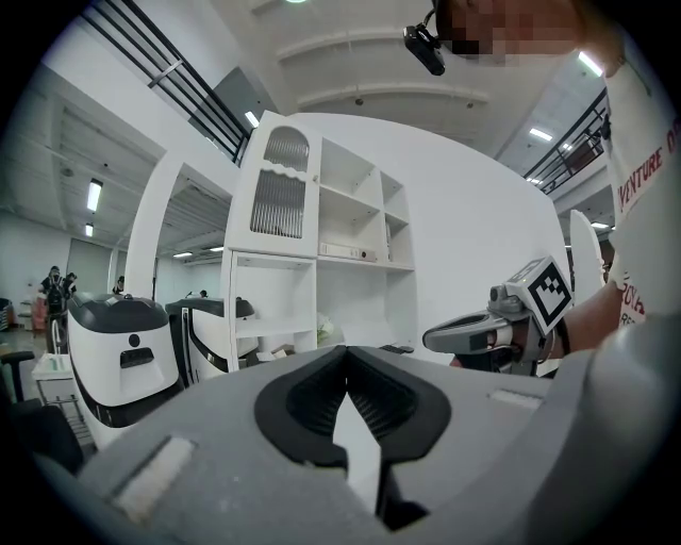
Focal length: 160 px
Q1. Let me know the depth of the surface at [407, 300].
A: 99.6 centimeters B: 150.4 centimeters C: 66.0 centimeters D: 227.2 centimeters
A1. A

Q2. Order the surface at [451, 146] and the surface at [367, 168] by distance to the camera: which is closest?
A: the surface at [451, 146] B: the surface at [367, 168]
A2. B

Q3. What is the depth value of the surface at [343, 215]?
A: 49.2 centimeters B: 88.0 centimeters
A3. B

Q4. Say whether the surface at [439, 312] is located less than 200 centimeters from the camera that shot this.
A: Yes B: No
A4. A

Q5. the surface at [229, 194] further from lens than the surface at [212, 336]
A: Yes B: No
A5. A

